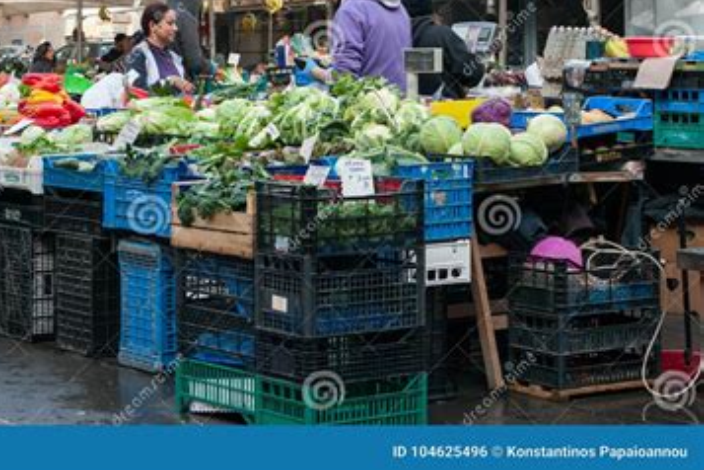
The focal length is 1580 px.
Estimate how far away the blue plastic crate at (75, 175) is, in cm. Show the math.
Endpoints: (42, 169), (105, 174)
Physical span ~ 31.6 cm
Span in the image = sqrt((105 - 42)**2 + (174 - 169)**2) = 63 px
Distance from the camera = focal length * physical span / span in the image = 1580 * 31.6 / 63 = 792.5 cm
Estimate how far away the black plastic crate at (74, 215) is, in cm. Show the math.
Endpoints: (43, 208), (102, 214)
Physical span ~ 29.8 cm
Span in the image = sqrt((102 - 43)**2 + (214 - 208)**2) = 59 px
Distance from the camera = focal length * physical span / span in the image = 1580 * 29.8 / 59 = 798.0 cm
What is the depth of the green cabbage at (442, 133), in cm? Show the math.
Endpoints: (417, 135), (462, 135)
Physical span ~ 20.4 cm
Span in the image = 462 - 417 = 45 px
Distance from the camera = focal length * physical span / span in the image = 1580 * 20.4 / 45 = 716.3 cm
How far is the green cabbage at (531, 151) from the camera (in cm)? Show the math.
Endpoints: (509, 152), (549, 152)
Physical span ~ 18.2 cm
Span in the image = 549 - 509 = 40 px
Distance from the camera = focal length * physical span / span in the image = 1580 * 18.2 / 40 = 718.9 cm
